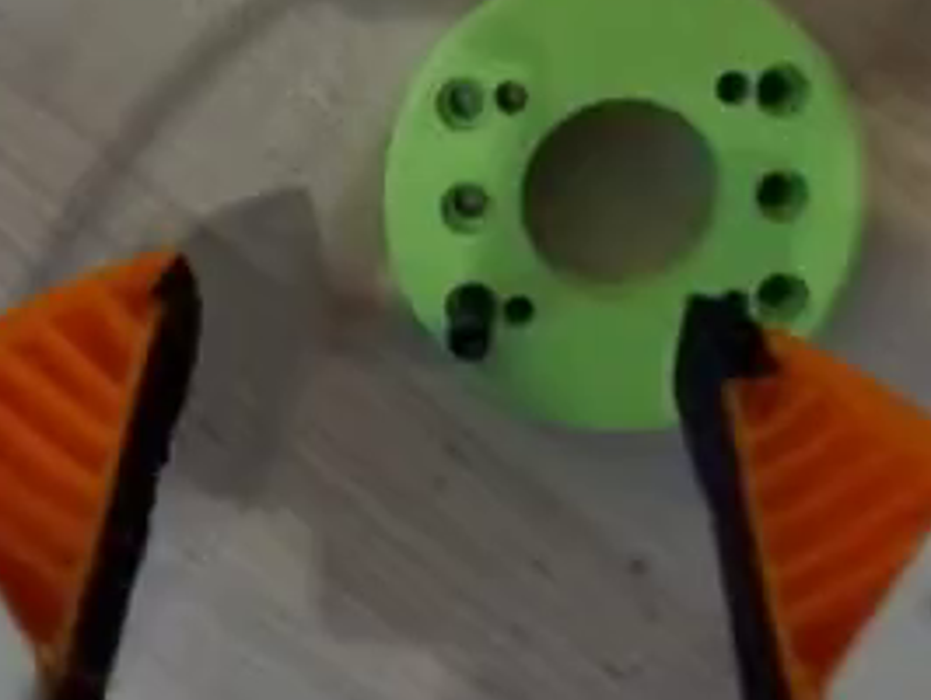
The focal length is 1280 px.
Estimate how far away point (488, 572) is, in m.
0.27
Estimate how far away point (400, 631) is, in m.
0.27
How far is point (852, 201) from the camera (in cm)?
23.1
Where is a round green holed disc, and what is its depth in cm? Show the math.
Pixel: (614, 33)
Edges: (419, 312), (821, 57)
Size in the image = √((821 - 419)² + (312 - 57)²) = 476 px
Real size ≈ 8.6 cm
Distance from the camera = focal length × real size / size in the image = 1280 × 8.6 / 476 = 23.1 cm
